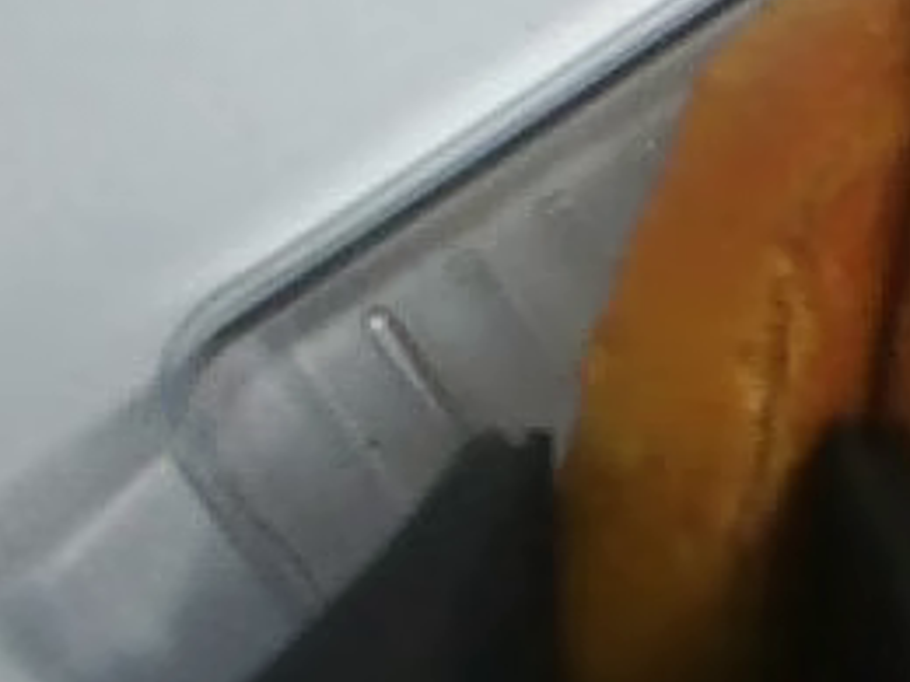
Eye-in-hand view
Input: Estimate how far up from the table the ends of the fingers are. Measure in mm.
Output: Approx. 72 millimetres
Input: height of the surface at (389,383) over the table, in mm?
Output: Approx. 0 millimetres
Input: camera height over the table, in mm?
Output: Approx. 186 millimetres
